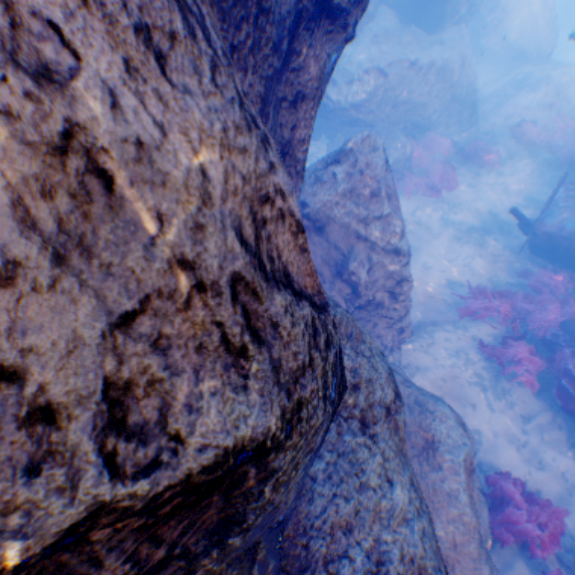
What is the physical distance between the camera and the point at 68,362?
1.42 metres

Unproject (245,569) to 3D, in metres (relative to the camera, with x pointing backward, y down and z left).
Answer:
(-2.14, 1.32, 0.19)

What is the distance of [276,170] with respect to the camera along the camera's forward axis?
2156mm

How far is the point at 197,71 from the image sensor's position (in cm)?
191

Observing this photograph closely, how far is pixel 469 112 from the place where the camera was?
19.6 m

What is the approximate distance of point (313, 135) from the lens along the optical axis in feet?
60.2

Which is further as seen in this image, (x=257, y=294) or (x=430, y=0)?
(x=430, y=0)

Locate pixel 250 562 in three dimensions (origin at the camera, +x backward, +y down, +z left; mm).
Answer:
(-2163, 1291, 168)

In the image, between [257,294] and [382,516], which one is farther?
[382,516]

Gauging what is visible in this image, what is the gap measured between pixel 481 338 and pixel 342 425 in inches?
338

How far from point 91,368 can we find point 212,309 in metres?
0.42

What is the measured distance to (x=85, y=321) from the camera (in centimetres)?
145

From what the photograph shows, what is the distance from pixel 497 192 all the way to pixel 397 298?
395 inches

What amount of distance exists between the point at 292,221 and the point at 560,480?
9066mm

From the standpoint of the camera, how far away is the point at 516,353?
33.0 ft

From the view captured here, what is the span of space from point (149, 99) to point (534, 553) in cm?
819

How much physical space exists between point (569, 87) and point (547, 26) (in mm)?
7398

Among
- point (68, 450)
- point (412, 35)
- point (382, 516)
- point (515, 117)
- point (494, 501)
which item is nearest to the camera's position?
point (68, 450)

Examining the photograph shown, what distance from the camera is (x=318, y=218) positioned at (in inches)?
338

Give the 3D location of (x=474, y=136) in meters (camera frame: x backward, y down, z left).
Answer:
(-19.86, -6.03, -7.74)

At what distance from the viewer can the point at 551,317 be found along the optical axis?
1059cm

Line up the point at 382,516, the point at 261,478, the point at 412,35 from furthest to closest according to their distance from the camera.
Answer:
the point at 412,35, the point at 382,516, the point at 261,478

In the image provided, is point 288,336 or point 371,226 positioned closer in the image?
point 288,336
